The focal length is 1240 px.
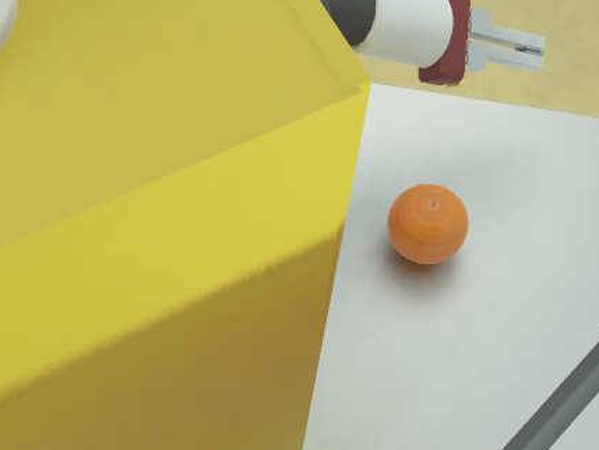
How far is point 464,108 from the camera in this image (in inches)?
50.06

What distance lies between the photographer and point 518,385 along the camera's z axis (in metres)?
1.134

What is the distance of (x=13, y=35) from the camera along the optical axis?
1.829 ft

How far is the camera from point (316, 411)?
1.111 meters

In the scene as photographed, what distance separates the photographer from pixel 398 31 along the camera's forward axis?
1.061 m

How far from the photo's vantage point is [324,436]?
1100mm

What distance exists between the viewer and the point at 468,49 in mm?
1122
